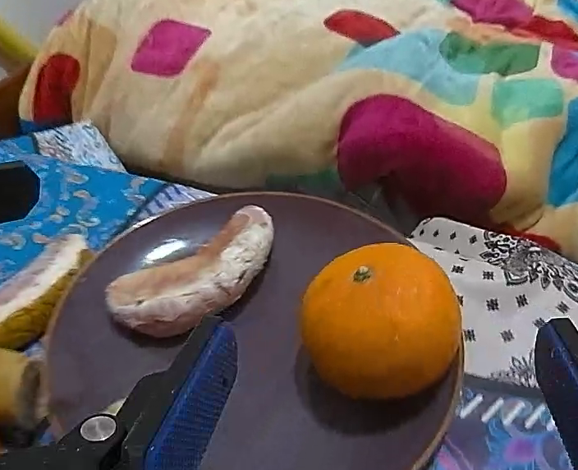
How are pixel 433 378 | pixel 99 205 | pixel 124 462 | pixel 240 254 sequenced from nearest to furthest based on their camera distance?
pixel 124 462 < pixel 433 378 < pixel 240 254 < pixel 99 205

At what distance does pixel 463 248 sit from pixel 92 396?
25.5cm

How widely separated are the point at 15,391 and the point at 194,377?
0.147 meters

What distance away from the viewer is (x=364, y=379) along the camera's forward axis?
0.609 ft

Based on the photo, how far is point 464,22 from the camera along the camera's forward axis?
672 mm

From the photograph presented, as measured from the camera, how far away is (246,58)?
1.711ft

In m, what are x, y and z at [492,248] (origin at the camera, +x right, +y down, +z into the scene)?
(0.134, 0.010, 0.318)

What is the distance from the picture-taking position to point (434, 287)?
0.608ft

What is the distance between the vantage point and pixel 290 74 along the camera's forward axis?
1.663 ft

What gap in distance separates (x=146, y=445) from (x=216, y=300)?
161 mm

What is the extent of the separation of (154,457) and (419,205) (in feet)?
1.238

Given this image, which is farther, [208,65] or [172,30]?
[172,30]

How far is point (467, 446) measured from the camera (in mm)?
193

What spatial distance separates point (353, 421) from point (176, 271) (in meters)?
0.112

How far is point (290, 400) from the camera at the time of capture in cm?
21.4

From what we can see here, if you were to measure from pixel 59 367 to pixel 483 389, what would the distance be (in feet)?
0.639

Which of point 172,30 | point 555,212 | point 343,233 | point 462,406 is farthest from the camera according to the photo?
point 172,30

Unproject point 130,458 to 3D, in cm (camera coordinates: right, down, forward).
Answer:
(-2.6, 3.5, 7.3)

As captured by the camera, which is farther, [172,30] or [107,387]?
[172,30]

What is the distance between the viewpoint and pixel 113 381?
0.220 meters

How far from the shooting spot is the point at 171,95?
0.524 m

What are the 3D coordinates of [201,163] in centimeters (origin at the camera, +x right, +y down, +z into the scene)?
(-8.7, -6.8, 49.2)
